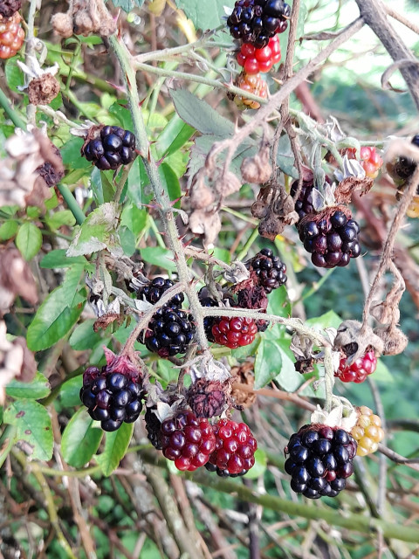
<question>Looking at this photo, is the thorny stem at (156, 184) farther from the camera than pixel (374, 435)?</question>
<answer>nope</answer>
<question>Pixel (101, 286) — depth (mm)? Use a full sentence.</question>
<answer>The range from the camera to pixel (101, 286) is 265 millimeters.</answer>
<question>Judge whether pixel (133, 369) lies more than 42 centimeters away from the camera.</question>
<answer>nope</answer>
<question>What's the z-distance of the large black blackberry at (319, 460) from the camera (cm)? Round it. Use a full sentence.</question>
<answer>Measured from the camera, the large black blackberry at (319, 460) is 25 centimeters away.</answer>
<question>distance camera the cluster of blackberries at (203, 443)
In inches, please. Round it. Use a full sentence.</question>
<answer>The cluster of blackberries at (203, 443) is at a depth of 10 inches.</answer>
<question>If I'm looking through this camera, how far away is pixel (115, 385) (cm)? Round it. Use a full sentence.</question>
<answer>Pixel (115, 385) has a depth from the camera of 24 centimeters.</answer>
